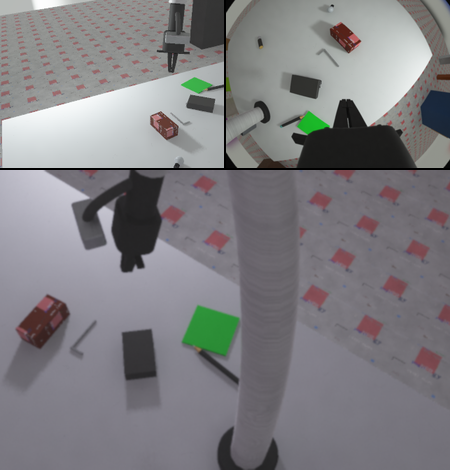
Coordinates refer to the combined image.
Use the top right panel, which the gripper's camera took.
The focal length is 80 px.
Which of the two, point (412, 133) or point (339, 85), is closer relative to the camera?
point (339, 85)

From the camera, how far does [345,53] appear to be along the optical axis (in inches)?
8.68

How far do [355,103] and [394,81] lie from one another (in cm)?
14.9

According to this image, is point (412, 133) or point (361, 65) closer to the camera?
point (361, 65)

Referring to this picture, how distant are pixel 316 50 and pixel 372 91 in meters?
0.200

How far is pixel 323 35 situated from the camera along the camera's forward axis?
0.708ft

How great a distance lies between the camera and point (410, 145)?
1.001 metres

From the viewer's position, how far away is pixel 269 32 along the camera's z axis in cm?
20.6

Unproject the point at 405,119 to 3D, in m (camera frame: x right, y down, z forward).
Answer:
(1.066, 0.580, 0.936)

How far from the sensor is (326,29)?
214mm

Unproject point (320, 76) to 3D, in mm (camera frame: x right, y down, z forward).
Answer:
(-49, -22, 223)

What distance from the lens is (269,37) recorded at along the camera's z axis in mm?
208

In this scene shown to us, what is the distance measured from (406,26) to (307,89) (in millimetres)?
467

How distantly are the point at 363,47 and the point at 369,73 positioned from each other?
77 mm

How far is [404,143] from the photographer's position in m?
0.982

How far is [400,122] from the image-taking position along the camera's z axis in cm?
93.5
